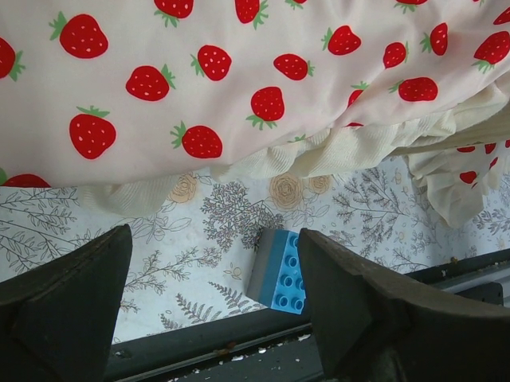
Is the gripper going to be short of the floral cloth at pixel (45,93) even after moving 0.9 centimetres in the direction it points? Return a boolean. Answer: True
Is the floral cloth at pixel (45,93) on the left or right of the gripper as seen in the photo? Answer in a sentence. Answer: The floral cloth at pixel (45,93) lies to the gripper's left.
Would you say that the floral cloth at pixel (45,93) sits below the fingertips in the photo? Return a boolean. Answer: False.
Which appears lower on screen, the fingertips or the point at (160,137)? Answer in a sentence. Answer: The fingertips are lower in the image.
